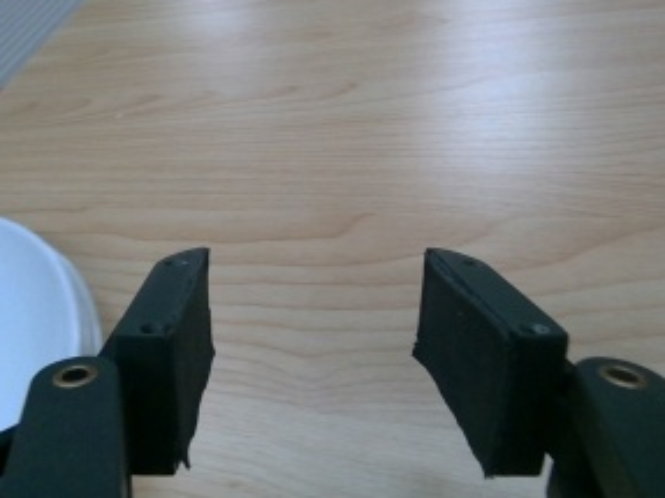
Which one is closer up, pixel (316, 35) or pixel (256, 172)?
pixel (256, 172)
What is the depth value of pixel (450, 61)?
10.7 inches
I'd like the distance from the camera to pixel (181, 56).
12.7 inches
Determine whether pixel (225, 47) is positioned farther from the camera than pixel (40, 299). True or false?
true
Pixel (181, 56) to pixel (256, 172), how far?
5.5 inches
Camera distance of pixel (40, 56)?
14.2 inches
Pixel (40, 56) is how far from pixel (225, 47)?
6.2 inches
